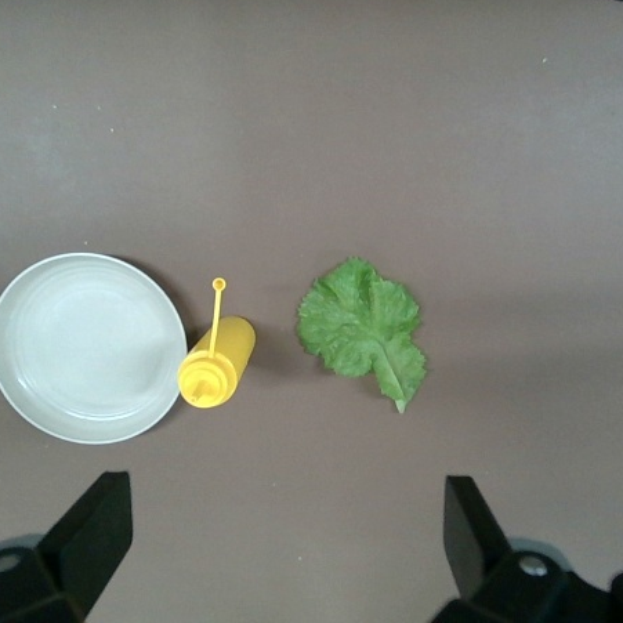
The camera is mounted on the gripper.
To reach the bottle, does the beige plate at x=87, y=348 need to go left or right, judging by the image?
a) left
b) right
b
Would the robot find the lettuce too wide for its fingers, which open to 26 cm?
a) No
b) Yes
a
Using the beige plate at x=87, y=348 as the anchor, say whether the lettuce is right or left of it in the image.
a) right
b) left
a
